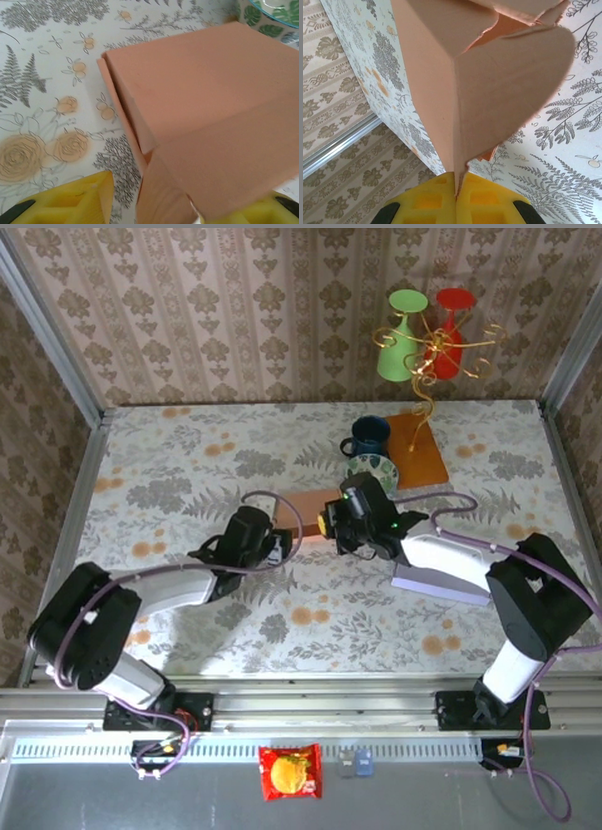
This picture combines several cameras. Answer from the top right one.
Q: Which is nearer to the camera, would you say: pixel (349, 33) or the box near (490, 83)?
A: box near (490, 83)
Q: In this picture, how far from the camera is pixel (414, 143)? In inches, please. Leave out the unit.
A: 21.5
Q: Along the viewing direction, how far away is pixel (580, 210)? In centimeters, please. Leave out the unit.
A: 19.8
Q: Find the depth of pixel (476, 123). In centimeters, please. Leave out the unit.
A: 7.6
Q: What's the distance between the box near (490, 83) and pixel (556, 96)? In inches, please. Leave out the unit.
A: 3.4
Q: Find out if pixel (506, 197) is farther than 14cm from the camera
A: Nope.
